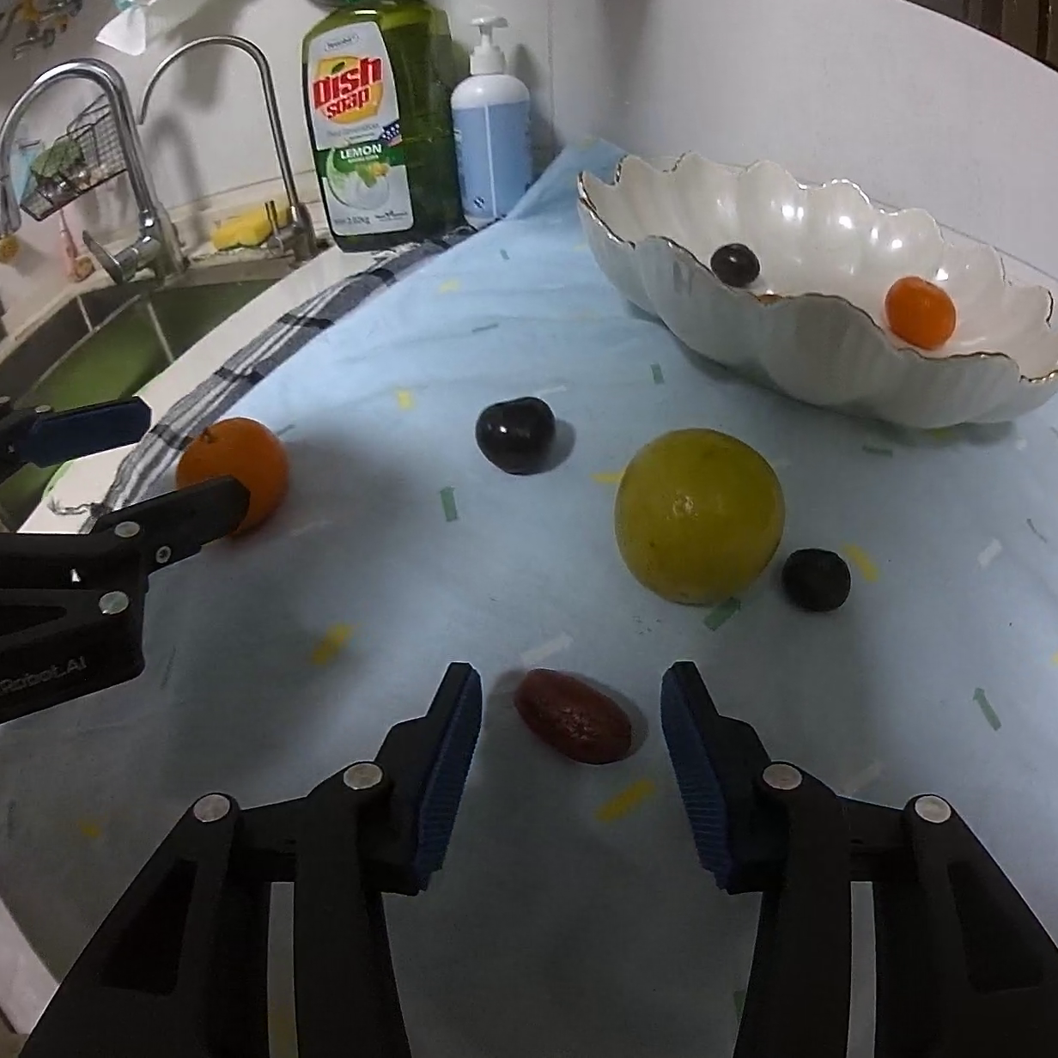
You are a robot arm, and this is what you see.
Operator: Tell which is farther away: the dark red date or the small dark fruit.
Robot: The small dark fruit is farther.
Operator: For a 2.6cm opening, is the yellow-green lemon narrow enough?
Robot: No
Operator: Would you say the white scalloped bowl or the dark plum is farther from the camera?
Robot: The dark plum.
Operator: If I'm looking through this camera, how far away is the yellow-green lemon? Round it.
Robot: 13cm or so.
